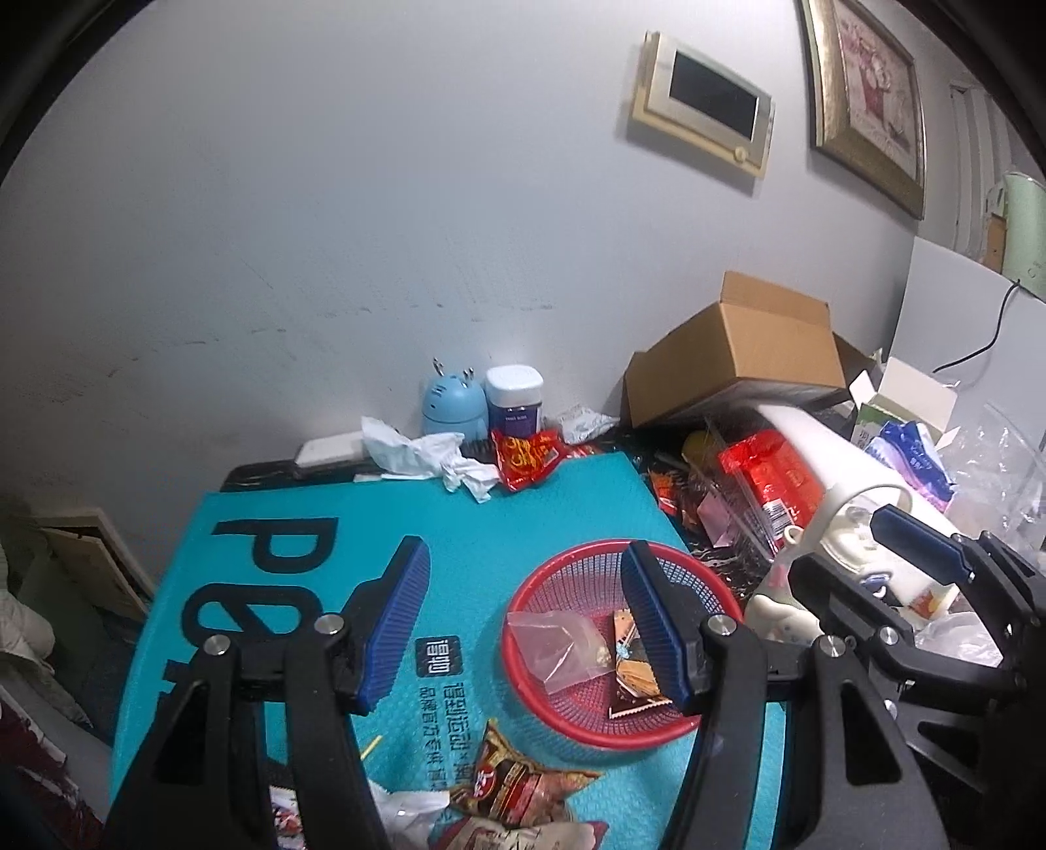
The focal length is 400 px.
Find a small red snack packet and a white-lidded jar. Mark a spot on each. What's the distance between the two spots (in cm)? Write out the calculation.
Small red snack packet: pixel (528, 461), depth: about 46.5 cm
White-lidded jar: pixel (514, 388), depth: about 48.8 cm
Difference across the image: about 9.0 cm
Depth difference = 48.8 - 46.5 = 2.3 cm
Distance = sqrt(difference across the image^2 + depth difference^2) = sqrt(9.0^2 + 2.3^2) = 9.3 cm
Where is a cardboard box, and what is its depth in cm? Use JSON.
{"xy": [764, 340], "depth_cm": 37.5}
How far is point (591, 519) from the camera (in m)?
0.427
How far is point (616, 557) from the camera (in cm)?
32.7
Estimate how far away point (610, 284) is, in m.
0.502
